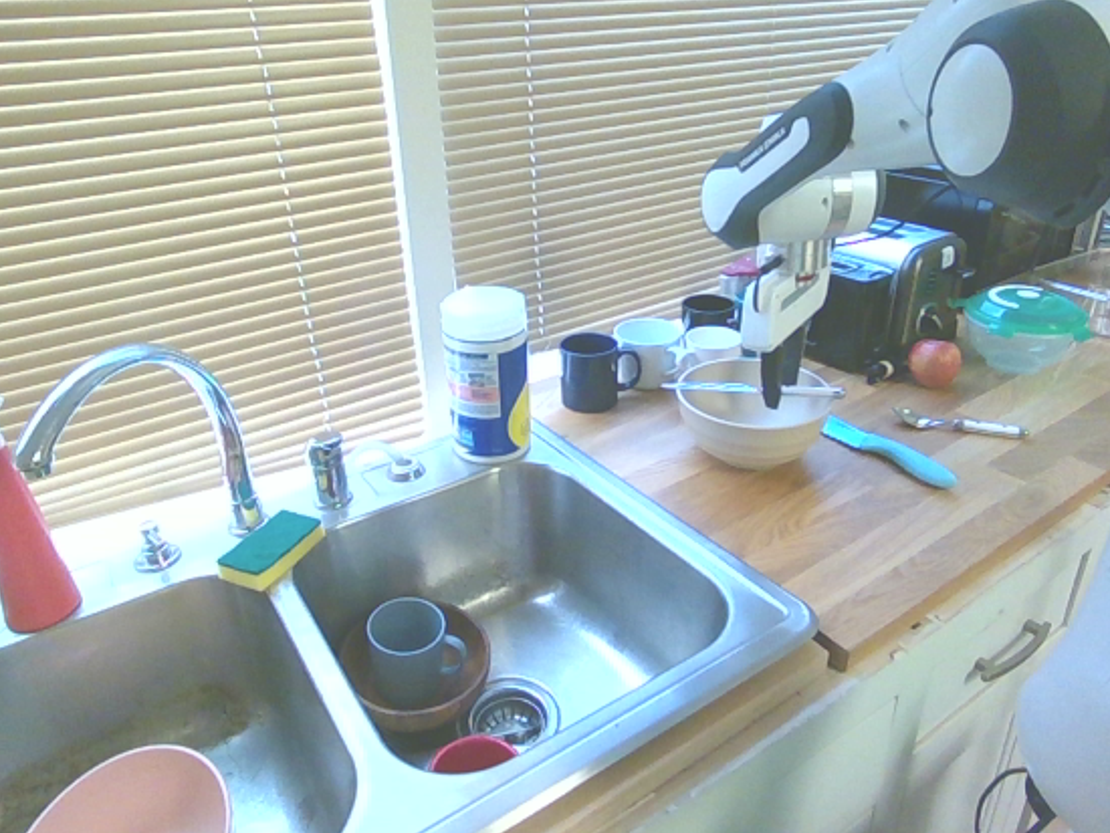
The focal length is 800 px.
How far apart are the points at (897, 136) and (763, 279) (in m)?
0.295
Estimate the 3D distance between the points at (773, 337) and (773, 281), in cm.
6.3
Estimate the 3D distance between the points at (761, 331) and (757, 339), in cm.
1.1
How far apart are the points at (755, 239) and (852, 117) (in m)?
0.198
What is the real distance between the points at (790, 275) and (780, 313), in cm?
4.7
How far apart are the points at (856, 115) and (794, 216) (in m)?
0.179
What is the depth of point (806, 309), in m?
0.961
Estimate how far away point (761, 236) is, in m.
0.793
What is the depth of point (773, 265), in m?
0.887
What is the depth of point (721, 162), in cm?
78.9
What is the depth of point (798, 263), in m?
0.892
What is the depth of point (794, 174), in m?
0.671
